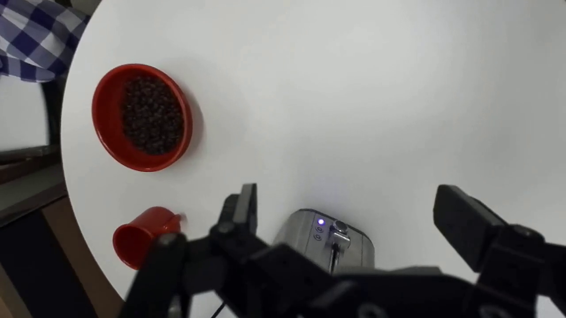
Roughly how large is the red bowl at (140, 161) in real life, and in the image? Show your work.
Physical size: about 17.5 cm
Edges: (109, 71), (173, 162)
Size in the image = sqrt((173 - 109)^2 + (162 - 71)^2) = 111 px
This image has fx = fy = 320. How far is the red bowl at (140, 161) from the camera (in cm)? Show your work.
Distance = focal length * physical size / size in the image = 320 * 17.5 / 111 = 50.5 cm
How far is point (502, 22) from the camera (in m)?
0.402
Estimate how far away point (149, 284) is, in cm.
8.9
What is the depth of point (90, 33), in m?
0.551
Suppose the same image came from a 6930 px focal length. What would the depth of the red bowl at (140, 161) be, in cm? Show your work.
Distance = focal length * physical size / size in the image = 6930 * 17.5 / 111 = 1092.6 cm
